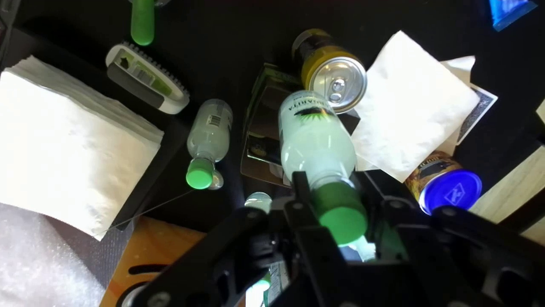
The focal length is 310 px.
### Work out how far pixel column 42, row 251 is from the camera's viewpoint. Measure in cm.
about 56.0 cm

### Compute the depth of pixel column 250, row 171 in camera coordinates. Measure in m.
about 0.366 m

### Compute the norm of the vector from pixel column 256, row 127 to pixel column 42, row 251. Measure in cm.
about 49.6 cm

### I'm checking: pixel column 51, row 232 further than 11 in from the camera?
yes

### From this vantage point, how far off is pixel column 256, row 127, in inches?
about 13.4 in

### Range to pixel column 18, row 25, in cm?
about 34.1 cm

